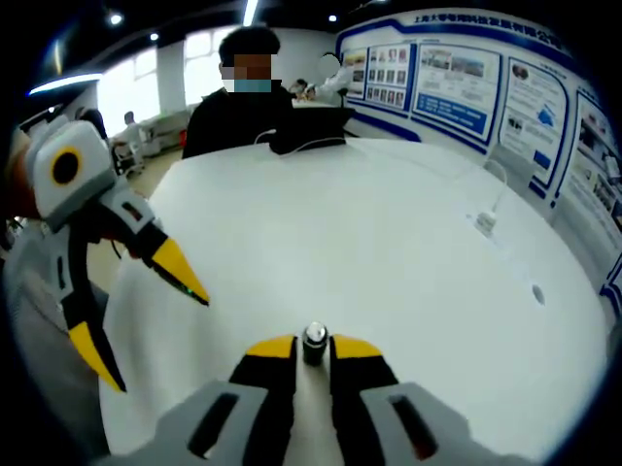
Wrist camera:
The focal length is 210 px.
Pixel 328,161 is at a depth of 444 mm.
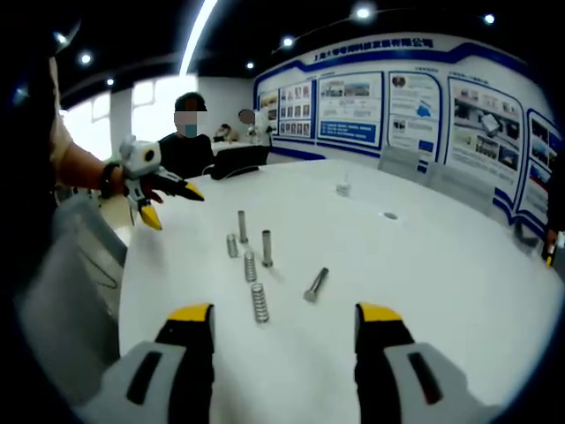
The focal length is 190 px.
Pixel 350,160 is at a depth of 2478 mm.
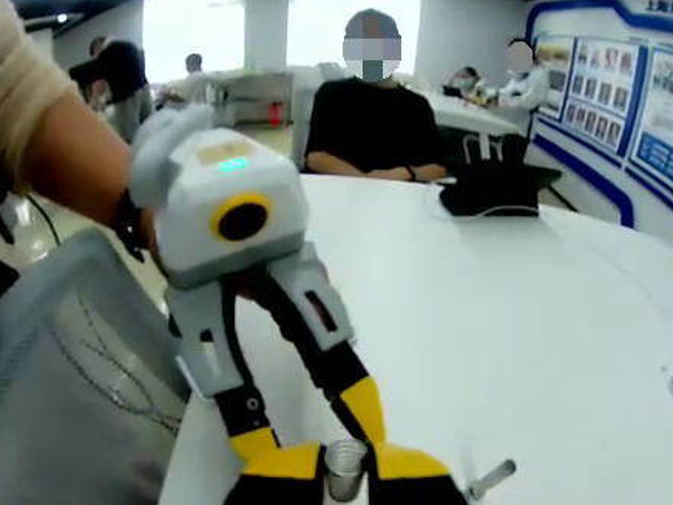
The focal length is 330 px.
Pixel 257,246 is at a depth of 161 mm.
